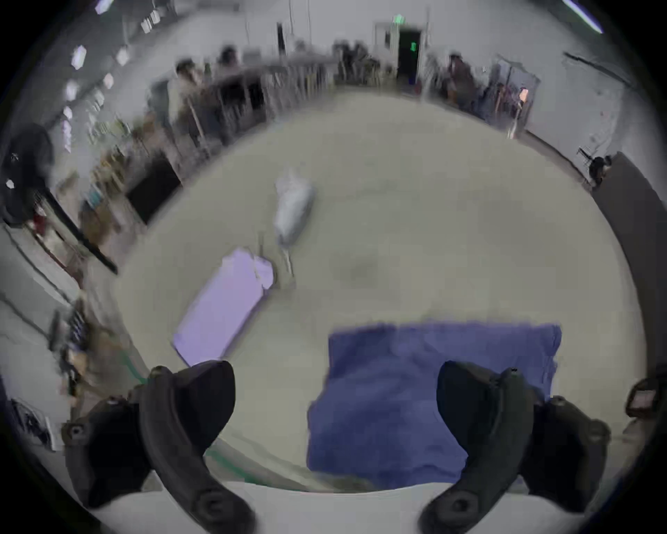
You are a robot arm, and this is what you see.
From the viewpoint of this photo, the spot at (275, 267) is 10 inches away.
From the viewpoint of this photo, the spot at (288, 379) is 7 inches away.
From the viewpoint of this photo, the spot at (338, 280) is 10 inches away.
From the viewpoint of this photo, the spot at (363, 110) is 25 inches away.
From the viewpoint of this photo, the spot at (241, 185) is 15 inches away.
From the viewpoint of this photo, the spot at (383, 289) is 9 inches away.
